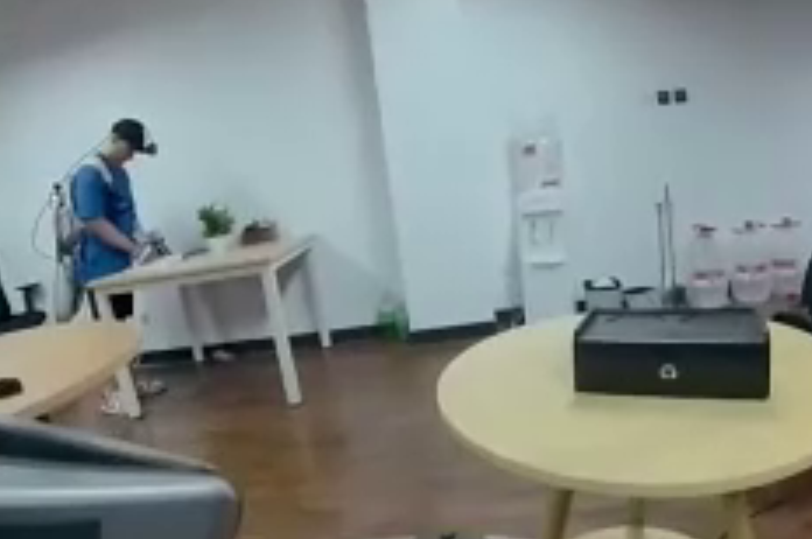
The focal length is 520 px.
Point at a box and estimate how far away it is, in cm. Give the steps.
Location: (673, 355)
Edge pixels: (572, 353), (768, 353)
Apparent size = 768 - 572 = 196 px
True size ≈ 23.6 cm
Distance = focal length · true size / apparent size = 520 · 23.6 / 196 = 62.6 cm
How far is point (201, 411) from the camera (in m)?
2.544
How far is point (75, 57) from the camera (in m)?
2.982
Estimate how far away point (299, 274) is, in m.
3.310
